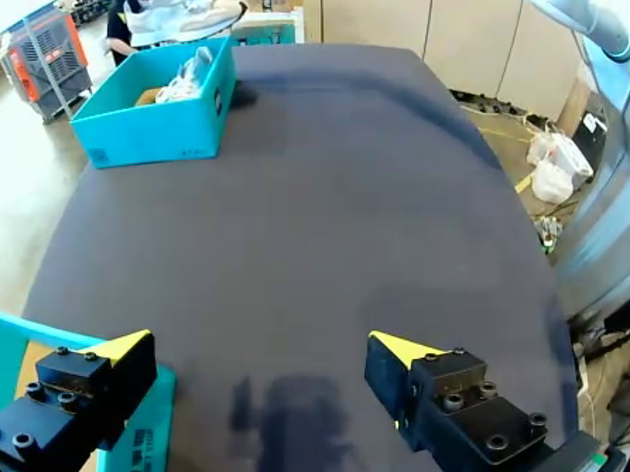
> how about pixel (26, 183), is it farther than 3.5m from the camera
No.
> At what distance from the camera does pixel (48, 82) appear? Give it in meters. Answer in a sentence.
The camera is 1.78m from pixel (48, 82).
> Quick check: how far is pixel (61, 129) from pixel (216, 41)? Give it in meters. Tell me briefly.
Approximately 2.64m.
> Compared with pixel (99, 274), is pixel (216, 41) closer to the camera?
No.
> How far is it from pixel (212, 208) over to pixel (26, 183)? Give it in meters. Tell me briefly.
Best guess: 2.51m.
